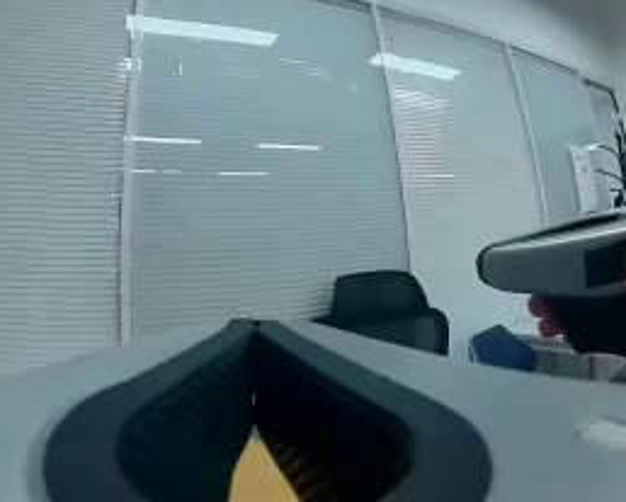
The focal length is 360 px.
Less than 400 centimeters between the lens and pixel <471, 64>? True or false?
true
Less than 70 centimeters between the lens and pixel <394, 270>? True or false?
false
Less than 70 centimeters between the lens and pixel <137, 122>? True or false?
false
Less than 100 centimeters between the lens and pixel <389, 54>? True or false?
false
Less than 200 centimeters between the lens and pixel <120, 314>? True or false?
true
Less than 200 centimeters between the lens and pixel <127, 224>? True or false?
true
